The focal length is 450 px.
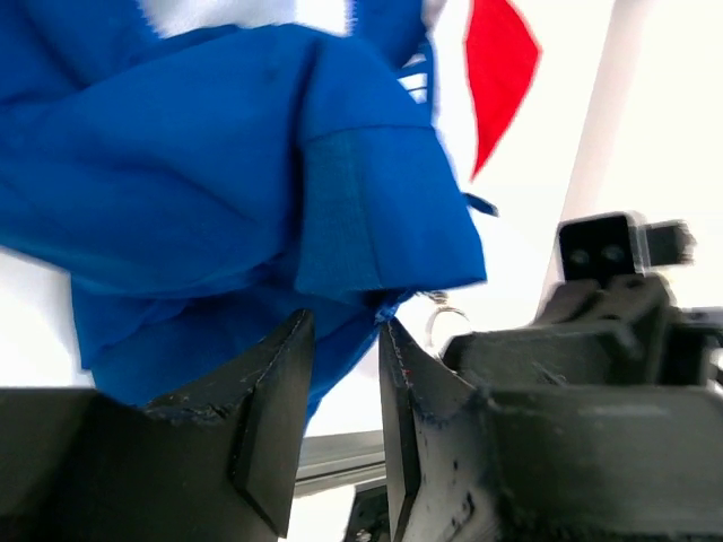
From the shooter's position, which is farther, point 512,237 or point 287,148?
point 512,237

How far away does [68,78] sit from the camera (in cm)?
16.6

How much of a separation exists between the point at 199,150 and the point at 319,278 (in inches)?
1.97

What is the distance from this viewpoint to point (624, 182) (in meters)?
0.667

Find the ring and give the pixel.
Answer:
[443,323]

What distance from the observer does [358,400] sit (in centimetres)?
38.8

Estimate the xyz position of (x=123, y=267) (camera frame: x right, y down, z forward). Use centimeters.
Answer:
(-7.9, -0.3, 14.6)

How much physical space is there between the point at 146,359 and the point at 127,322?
19 millimetres

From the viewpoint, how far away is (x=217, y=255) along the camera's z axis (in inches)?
5.56

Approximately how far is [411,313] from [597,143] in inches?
19.69

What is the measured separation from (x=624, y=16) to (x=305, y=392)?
2.821 ft

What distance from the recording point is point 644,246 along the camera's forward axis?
0.230 meters

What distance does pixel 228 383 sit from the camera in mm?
86

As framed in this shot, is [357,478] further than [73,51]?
Yes

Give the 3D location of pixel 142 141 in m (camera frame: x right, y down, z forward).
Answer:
(-0.064, -0.039, 0.128)

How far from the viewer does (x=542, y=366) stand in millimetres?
153

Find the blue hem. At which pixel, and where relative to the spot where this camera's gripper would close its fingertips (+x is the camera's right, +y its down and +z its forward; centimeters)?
[373,226], offset (0.9, -2.9, -3.4)

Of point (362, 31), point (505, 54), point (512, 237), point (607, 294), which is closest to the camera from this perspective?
point (607, 294)

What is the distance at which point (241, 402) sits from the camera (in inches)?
2.94
